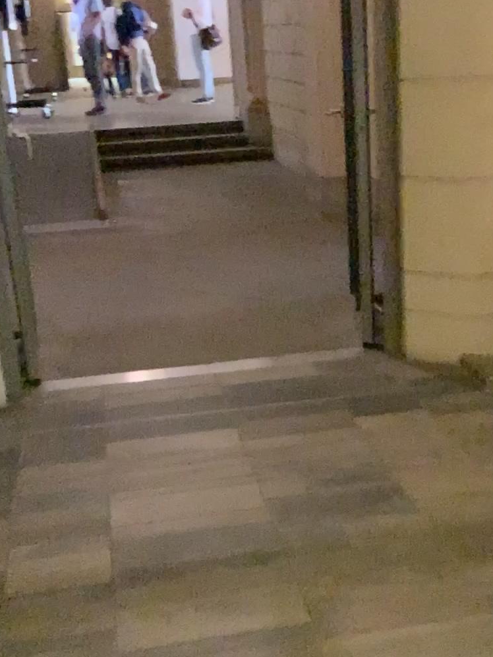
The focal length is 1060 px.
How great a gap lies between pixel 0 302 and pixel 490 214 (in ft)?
6.94

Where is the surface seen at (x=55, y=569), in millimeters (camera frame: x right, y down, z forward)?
(-552, 696, 3061)

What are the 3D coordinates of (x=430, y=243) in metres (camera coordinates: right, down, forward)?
(0.78, -0.36, 4.48)

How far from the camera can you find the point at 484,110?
4.31 m

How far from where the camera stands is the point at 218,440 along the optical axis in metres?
3.94

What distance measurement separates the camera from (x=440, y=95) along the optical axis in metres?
4.30

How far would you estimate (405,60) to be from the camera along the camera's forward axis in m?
4.34

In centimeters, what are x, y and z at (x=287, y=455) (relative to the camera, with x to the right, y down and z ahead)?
(15, 45, 375)

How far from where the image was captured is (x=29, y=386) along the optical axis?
15.4ft

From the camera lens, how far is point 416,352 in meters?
4.64

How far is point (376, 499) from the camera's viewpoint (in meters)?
3.35

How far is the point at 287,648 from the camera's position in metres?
2.58

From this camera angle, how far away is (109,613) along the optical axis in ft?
9.21
